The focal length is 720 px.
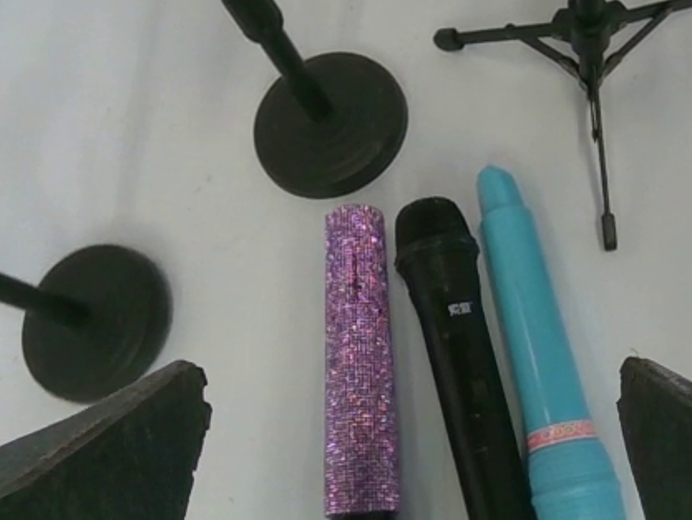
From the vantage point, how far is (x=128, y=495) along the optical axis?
0.112 metres

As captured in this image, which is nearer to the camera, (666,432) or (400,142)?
(666,432)

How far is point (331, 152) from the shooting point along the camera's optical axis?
485 millimetres

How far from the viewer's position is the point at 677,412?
0.111m

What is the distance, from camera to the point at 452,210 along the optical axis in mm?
416

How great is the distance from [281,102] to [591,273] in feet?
0.803

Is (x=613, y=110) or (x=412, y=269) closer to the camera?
(x=412, y=269)

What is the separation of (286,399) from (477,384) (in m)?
0.130

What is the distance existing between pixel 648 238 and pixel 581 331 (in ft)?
0.226

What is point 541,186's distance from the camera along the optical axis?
441mm

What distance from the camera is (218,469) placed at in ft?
1.451

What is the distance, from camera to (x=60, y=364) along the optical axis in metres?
0.487

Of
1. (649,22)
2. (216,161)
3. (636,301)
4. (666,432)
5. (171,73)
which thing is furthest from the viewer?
(171,73)

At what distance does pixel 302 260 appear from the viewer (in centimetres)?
47.7

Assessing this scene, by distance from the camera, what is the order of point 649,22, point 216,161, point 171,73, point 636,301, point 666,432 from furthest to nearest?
point 171,73 > point 216,161 > point 649,22 > point 636,301 > point 666,432

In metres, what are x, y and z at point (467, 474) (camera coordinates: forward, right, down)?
(0.365, 0.064, 0.112)

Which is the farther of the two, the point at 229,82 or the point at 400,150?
the point at 229,82

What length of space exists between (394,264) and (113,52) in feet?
1.045

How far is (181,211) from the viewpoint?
0.525 metres

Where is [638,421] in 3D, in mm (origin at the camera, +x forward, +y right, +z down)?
(131, 56, 31)

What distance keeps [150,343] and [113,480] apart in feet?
1.255

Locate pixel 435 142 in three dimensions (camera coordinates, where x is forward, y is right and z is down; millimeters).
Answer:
(478, 61, -78)

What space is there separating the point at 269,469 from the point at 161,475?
0.319m
